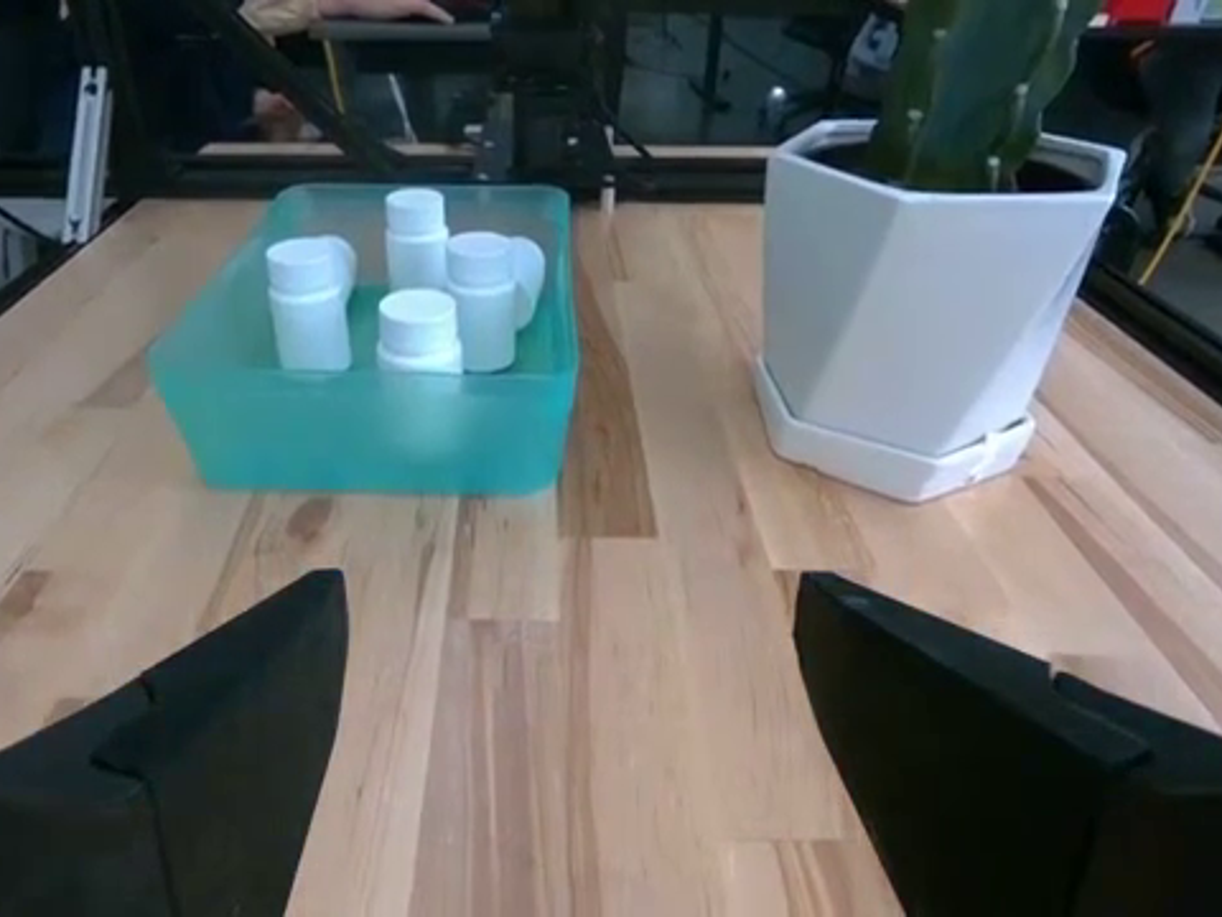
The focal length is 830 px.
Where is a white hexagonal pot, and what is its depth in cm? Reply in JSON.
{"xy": [917, 278], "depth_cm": 31.9}
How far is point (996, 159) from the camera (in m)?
0.32
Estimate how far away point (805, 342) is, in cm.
37.3
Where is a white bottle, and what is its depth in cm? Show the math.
Location: (306, 263)
Opposite edges: (271, 304), (347, 304)
Apparent size = 347 − 271 = 76 px
Real size ≈ 4.1 cm
Depth = focal length × real size ÷ apparent size = 830 × 4.1 ÷ 76 = 44.8 cm
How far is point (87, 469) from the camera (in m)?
0.40
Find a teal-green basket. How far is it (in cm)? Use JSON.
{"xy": [370, 431], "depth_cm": 35.8}
